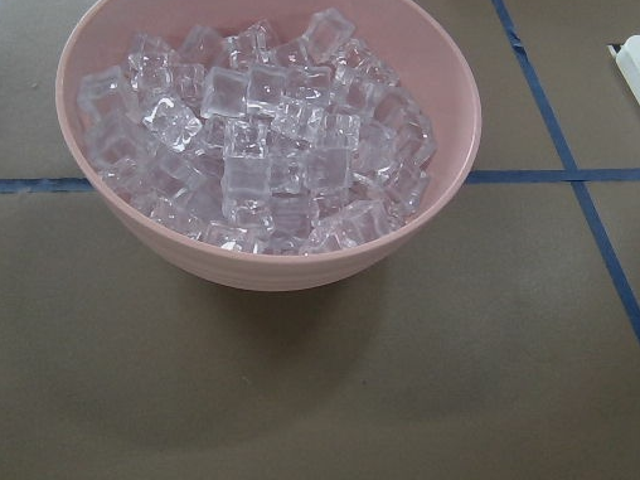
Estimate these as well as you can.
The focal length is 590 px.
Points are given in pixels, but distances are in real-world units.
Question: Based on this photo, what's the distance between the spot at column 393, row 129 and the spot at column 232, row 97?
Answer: About 0.089 m apart.

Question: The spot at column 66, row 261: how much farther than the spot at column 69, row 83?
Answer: 0.053 m farther.

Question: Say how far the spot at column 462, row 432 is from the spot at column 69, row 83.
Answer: Around 0.255 m, point to point.

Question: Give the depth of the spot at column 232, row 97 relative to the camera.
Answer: The spot at column 232, row 97 sits about 0.310 m away.

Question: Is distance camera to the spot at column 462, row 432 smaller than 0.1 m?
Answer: No.

